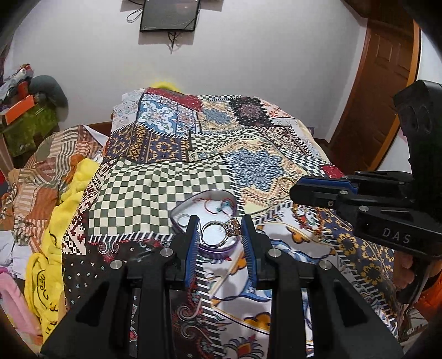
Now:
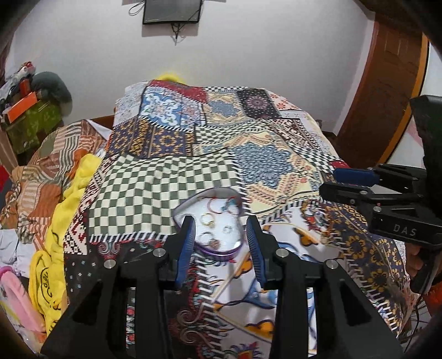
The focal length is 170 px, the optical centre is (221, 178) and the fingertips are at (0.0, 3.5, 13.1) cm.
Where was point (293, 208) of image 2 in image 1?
[285, 208]
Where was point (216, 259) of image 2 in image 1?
[213, 257]
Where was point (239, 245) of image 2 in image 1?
[234, 243]
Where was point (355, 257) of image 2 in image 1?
[347, 253]
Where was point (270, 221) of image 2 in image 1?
[263, 221]
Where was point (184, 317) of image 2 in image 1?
[184, 313]
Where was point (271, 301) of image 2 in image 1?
[267, 294]
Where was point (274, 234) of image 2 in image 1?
[267, 233]
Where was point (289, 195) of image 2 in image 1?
[281, 197]
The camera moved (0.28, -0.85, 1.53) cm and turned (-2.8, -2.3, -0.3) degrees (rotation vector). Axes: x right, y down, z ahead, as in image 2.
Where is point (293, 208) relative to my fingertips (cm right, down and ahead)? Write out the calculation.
In image 1: (285, 208)
Lens distortion: small
With the camera's turn undone = (285, 208) rotated by (2.8, 2.3, 0.3) degrees = (292, 200)
Disparity in y = 200 - 208 = -8 px, too small to triangulate
Depth ~ 23.4 cm
Right of the camera ~ 10.7 cm
Down from the camera ~ 4.4 cm
From the fingertips = (right, down, depth) - fingertips = (10.7, 4.4, 23.4) - (0.0, 3.5, 13.1) = (10.7, 0.9, 10.3) cm
Is that point where the fingertips would close? no
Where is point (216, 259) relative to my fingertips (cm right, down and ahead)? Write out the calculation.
In image 1: (213, 257)
Lens distortion: small
With the camera's turn undone = (213, 257) rotated by (2.8, 2.3, 0.3) degrees = (220, 247)
Disparity in y = 247 - 259 = -12 px
Pixels from centre = 247 - 178 = 69 px
Depth = (focal length * move down - pixels from centre * move ahead) / disparity = (170 * (-0.85) - 69 * 1.53) / (-12) = (-144.5 - 105.57) / (-12) = -250.07 / (-12) = 20.8 cm
Right of the camera ~ -0.6 cm
Down from the camera ~ 10.8 cm
From the fingertips = (right, down, depth) - fingertips = (-0.6, 10.8, 20.8) - (0.0, 3.5, 13.1) = (-0.6, 7.3, 7.7) cm
Is that point where the fingertips would close? no
